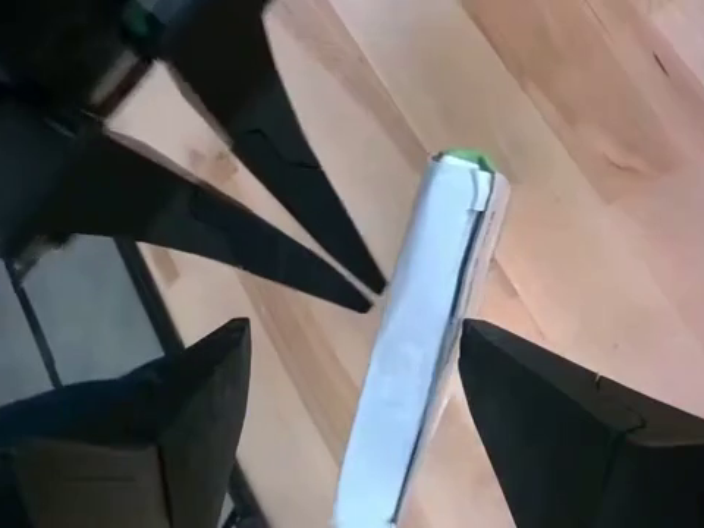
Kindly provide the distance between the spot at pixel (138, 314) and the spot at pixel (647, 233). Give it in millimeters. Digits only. 284
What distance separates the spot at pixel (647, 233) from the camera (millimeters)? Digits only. 170
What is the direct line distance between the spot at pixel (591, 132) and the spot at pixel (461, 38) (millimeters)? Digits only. 63
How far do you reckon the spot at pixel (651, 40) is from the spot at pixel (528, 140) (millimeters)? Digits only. 48
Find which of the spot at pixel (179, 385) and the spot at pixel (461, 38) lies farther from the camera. spot at pixel (461, 38)
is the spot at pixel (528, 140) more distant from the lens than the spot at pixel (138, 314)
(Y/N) N
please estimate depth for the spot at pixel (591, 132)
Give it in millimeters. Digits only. 176
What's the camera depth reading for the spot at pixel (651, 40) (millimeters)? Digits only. 165
